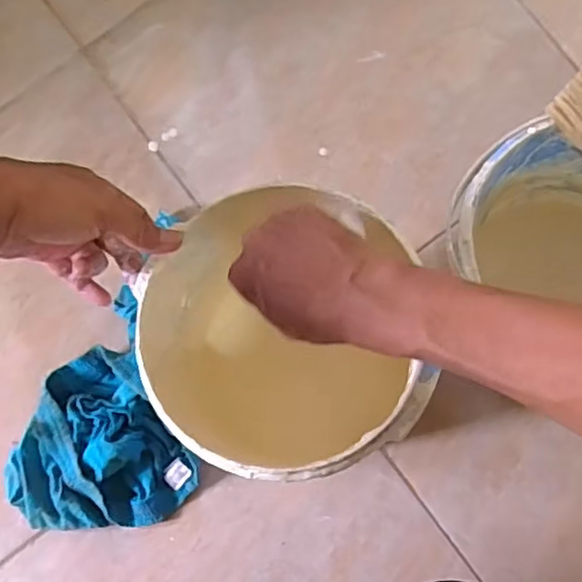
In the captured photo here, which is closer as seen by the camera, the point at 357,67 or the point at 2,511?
the point at 2,511

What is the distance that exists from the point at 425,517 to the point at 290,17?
20.67 inches

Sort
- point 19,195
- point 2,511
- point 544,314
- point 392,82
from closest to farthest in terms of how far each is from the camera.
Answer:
point 544,314, point 19,195, point 2,511, point 392,82

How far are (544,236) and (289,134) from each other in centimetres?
27.5

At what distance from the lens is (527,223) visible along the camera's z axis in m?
0.581

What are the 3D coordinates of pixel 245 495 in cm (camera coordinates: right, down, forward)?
(-4.4, 20.1, 58.3)

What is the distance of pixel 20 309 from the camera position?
26.61 inches

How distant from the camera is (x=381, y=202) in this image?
64.8 cm

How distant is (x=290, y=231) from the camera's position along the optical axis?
1.278ft

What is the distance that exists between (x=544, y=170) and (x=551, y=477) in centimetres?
27.0

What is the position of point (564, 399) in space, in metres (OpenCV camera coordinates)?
(0.129, 0.051, 0.275)

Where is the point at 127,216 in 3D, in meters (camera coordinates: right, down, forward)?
(-0.103, -0.043, 0.432)

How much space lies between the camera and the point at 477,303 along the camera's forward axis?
12.47 inches

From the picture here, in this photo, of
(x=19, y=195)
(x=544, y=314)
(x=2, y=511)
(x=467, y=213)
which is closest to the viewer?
(x=544, y=314)

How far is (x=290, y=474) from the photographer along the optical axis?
402mm

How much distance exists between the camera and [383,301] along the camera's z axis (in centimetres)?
34.6

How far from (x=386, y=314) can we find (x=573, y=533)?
0.345m

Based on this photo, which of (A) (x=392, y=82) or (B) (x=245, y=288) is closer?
(B) (x=245, y=288)

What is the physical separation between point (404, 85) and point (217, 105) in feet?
0.638

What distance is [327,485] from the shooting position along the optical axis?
0.574 m

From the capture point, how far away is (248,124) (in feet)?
2.278

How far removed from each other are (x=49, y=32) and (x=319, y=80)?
29.1 cm

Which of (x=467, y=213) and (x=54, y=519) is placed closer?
(x=467, y=213)
